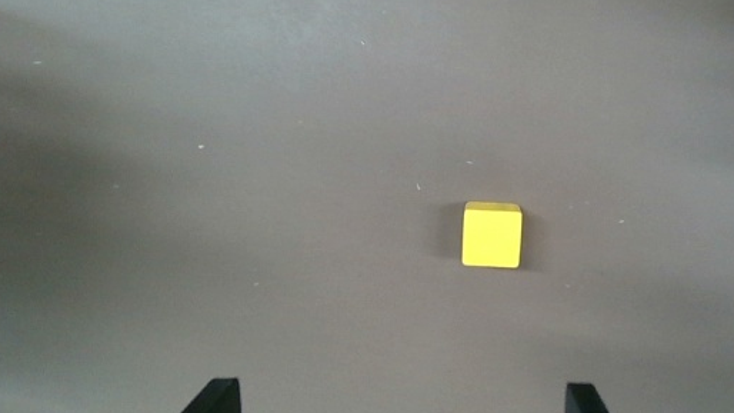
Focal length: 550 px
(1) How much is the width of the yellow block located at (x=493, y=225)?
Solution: It's about 4.9 cm across.
